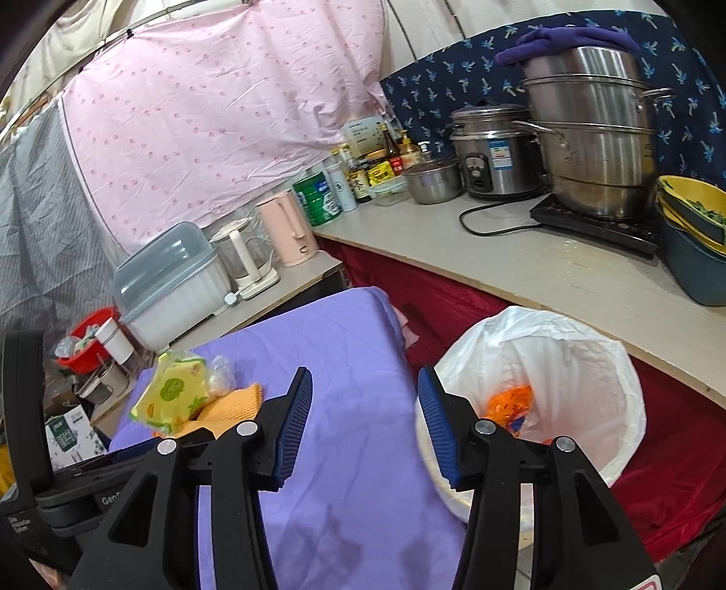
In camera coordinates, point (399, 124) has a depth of 43.8in.
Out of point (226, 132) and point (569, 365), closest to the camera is point (569, 365).
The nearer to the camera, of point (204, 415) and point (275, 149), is point (204, 415).
